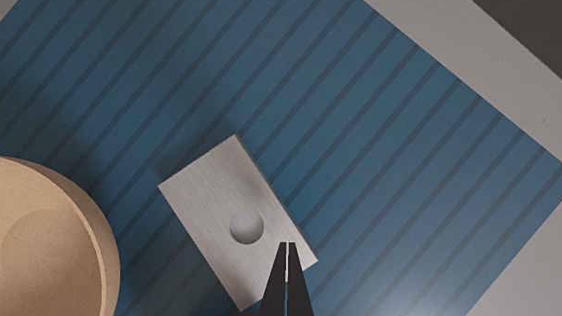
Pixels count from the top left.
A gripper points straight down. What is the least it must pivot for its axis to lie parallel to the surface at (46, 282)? 90°.
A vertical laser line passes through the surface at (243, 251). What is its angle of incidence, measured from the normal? 0°.
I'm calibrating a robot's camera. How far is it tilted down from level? 87°.
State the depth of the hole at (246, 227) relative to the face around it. 6 millimetres.
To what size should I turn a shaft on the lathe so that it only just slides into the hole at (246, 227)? 19 millimetres.
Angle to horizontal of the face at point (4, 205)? 36°.
